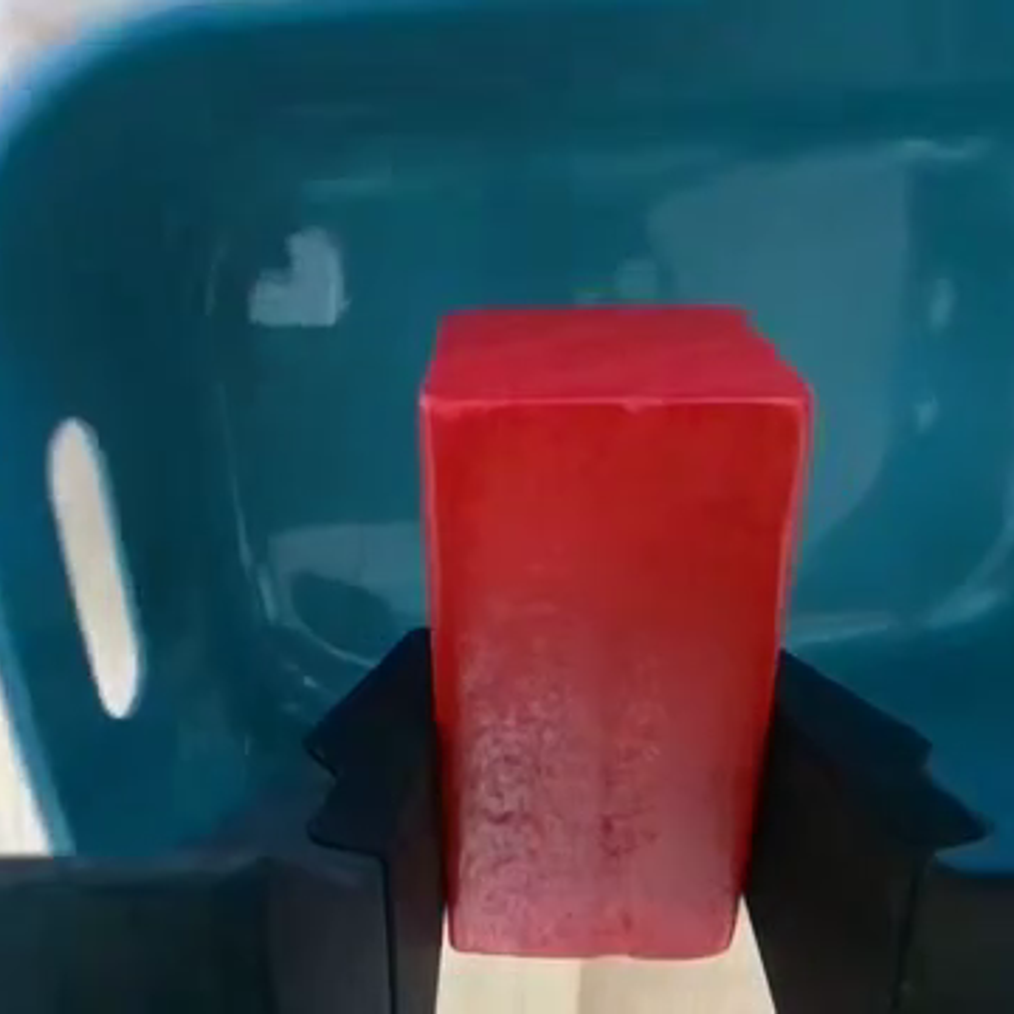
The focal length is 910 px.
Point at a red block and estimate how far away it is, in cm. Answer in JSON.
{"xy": [609, 418], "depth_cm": 6.8}
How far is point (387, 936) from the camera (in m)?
0.068
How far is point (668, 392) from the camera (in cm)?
6.9
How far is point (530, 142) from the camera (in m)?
0.168
